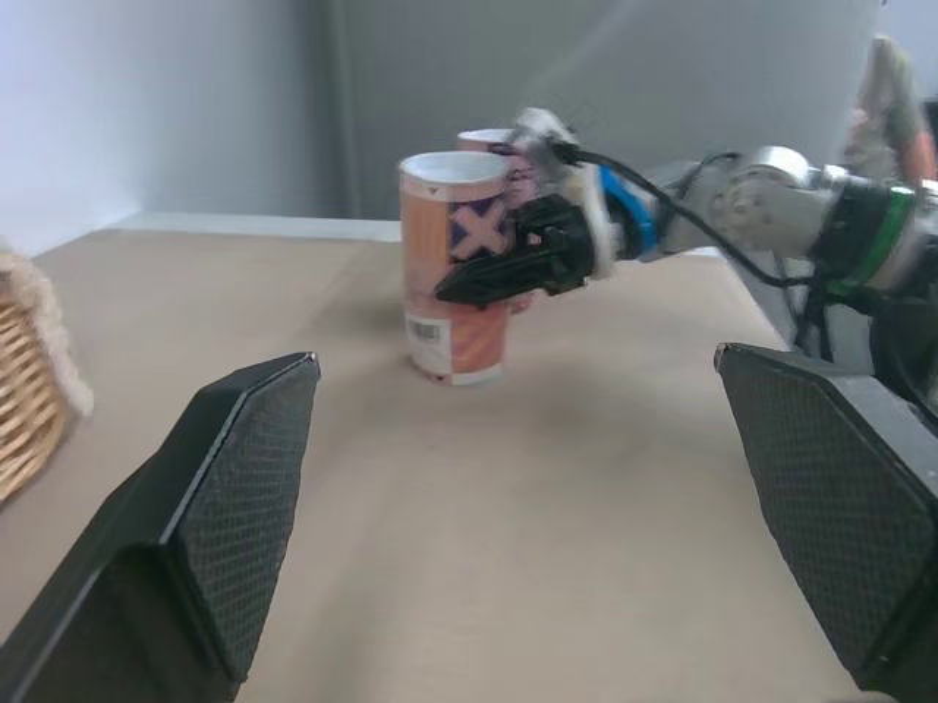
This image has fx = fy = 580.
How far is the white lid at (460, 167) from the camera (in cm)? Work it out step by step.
Real size ≈ 6.8 cm
Edge pixels: (399, 167), (509, 167)
Size in pixels = 509 − 399 = 110 px
Depth = focal length × real size / size in pixels = 580 × 6.8 / 110 = 35.9 cm
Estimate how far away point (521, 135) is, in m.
0.360
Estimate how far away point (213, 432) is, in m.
0.067
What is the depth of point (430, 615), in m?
0.235
